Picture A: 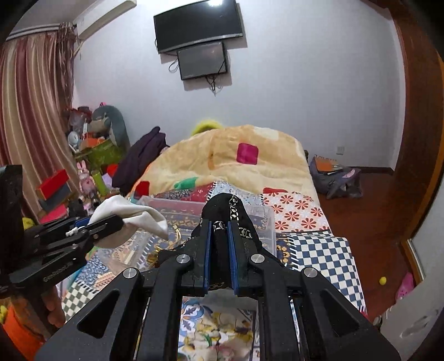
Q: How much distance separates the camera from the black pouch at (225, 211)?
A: The depth of the black pouch at (225, 211) is 13.2 cm.
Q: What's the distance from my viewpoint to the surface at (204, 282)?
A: In camera coordinates, the surface at (204, 282) has a depth of 6.4 cm.
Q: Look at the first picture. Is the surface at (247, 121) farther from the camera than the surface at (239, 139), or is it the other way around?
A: Of the surface at (247, 121) and the surface at (239, 139), the one sitting further away is the surface at (247, 121).
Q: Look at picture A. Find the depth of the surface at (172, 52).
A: The depth of the surface at (172, 52) is 114.1 cm.
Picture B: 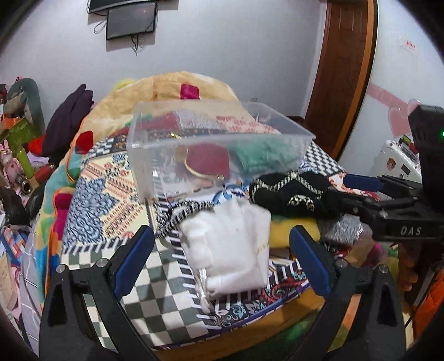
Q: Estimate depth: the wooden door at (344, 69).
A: The wooden door at (344, 69) appears at a camera distance of 125.1 cm.
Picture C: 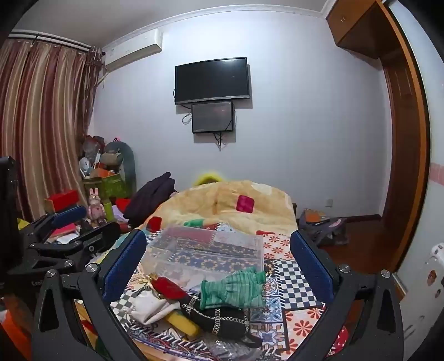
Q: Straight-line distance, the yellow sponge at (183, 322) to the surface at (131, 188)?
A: The distance of the yellow sponge at (183, 322) from the surface at (131, 188) is about 187.6 cm.
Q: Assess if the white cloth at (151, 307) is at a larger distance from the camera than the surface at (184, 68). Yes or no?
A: No.
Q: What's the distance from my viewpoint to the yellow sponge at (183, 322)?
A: The yellow sponge at (183, 322) has a depth from the camera of 20.5 cm.
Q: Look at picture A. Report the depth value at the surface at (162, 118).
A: The scene depth at the surface at (162, 118) is 150.7 cm.
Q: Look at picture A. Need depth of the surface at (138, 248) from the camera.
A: Relative to the camera, the surface at (138, 248) sits at a depth of 30.6 cm.
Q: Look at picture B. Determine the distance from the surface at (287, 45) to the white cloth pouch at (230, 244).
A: As the crow flies, the surface at (287, 45) to the white cloth pouch at (230, 244) is 209.0 cm.
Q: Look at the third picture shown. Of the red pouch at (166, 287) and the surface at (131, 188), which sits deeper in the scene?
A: As for the red pouch at (166, 287) and the surface at (131, 188), the farther away is the surface at (131, 188).
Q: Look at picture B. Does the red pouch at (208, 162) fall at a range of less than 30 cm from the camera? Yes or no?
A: Yes.
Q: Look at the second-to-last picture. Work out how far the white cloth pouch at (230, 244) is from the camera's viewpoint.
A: Looking through the camera, the white cloth pouch at (230, 244) is about 11.2 cm away.
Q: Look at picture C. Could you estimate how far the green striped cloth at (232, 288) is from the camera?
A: From the lens, the green striped cloth at (232, 288) is about 23.8 cm away.
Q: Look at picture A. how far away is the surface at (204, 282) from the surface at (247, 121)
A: A string stretched from the surface at (247, 121) to the surface at (204, 282) would measure 148.6 cm.
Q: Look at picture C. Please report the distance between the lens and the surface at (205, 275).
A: The surface at (205, 275) lies at roughly 29.5 cm from the camera.
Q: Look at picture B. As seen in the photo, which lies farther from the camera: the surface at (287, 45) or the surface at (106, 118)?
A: Given the surface at (287, 45) and the surface at (106, 118), the farther one from the lens is the surface at (287, 45).
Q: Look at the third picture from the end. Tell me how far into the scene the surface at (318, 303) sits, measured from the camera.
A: The photo places the surface at (318, 303) at a depth of 4.5 cm.
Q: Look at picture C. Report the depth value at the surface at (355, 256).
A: The surface at (355, 256) is at a depth of 100.3 cm.
